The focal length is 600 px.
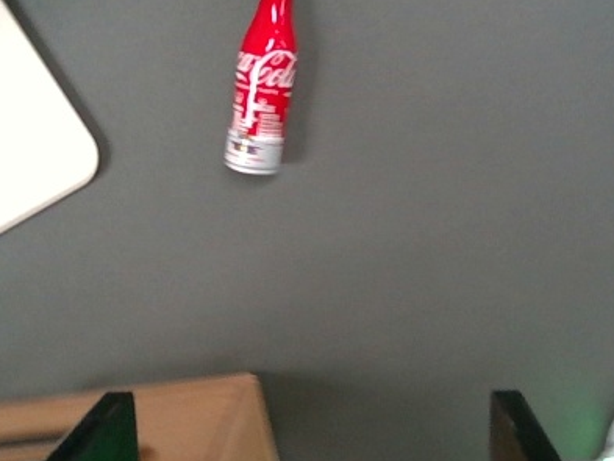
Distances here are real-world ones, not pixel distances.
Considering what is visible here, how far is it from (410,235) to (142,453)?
1.085ft

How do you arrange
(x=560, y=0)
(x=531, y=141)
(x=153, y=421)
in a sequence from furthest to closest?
(x=153, y=421)
(x=531, y=141)
(x=560, y=0)

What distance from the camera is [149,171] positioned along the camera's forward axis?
24.12 inches

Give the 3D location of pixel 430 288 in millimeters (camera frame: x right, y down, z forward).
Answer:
(131, 61, 634)

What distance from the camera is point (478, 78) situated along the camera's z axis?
56.3cm

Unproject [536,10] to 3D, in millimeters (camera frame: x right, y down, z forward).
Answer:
(215, -207, 539)

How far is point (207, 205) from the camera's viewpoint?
0.620 meters

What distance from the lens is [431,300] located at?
638 mm

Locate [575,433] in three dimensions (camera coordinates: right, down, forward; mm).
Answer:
(307, 232, 679)

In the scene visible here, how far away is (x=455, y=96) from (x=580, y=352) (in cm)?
31.5

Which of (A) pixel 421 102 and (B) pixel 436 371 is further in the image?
(B) pixel 436 371

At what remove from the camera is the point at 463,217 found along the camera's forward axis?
60.7cm

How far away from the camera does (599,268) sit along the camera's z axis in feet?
2.018

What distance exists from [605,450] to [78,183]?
0.650 metres

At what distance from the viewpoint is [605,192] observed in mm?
590

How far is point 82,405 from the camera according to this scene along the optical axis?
678 millimetres

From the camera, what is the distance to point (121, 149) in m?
0.608

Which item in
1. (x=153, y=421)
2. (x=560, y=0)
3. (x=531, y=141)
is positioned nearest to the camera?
(x=560, y=0)

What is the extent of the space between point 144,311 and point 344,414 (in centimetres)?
24.9

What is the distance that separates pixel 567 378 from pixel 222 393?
0.377 m

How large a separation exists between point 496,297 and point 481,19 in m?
0.285

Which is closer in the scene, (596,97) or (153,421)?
(596,97)
